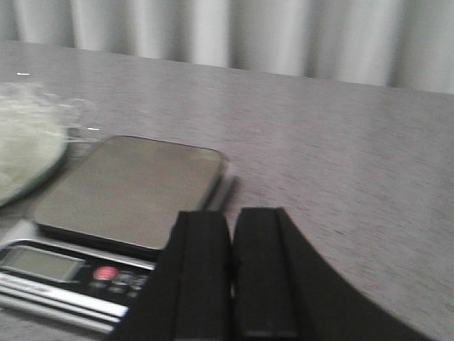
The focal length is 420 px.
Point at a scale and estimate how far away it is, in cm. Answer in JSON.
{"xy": [73, 264], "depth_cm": 31.2}
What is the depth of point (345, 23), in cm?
68.5
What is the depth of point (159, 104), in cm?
59.3
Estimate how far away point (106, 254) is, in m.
0.319
